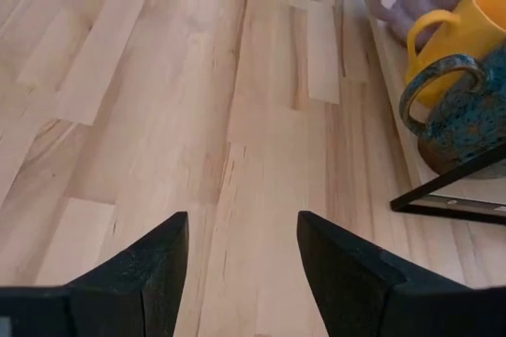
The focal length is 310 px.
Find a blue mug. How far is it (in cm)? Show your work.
Location: (473, 122)
Edges: (450, 55), (495, 146)
Span in the image = √((495 − 450)² + (146 − 55)²) = 102 px
Actual span ≈ 7.7 cm
Depth = focal length × actual span / span in the image = 310 × 7.7 / 102 = 23.4 cm
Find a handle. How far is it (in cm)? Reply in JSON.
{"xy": [456, 62], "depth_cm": 21.9}
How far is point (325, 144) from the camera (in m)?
0.349
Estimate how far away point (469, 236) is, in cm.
32.7
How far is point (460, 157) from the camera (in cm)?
25.5
